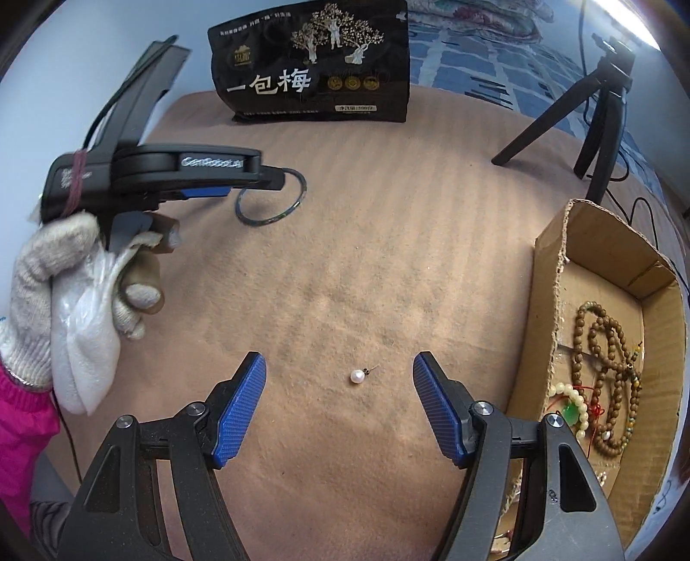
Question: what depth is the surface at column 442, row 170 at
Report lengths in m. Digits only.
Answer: 0.220

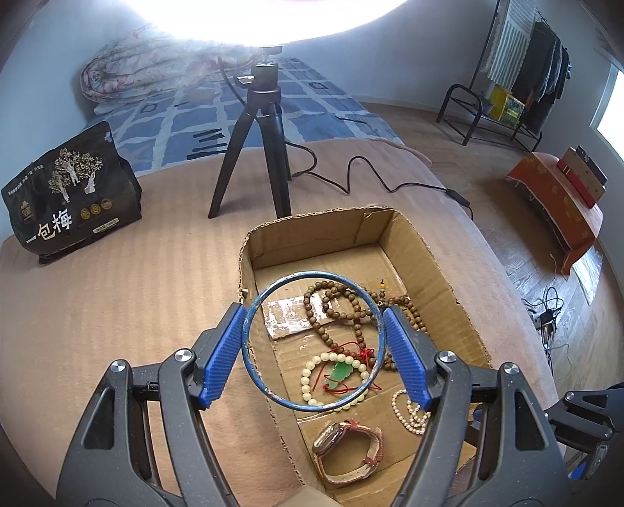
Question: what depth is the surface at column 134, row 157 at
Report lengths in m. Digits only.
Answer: 0.376

